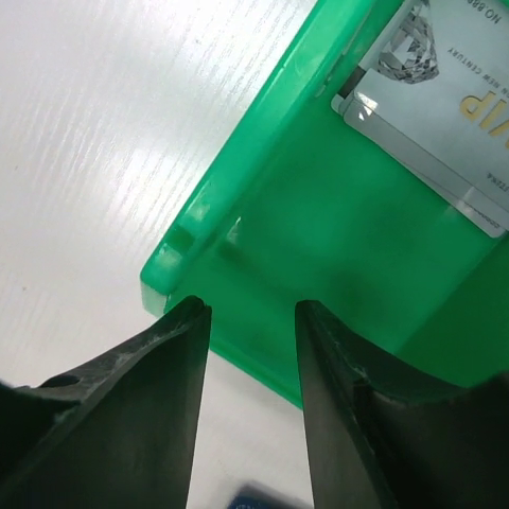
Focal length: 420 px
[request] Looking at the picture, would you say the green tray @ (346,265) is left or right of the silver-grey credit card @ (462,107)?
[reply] left
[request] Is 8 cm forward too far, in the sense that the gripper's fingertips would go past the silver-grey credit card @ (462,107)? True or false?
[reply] true
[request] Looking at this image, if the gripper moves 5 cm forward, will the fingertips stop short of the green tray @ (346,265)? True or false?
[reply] false
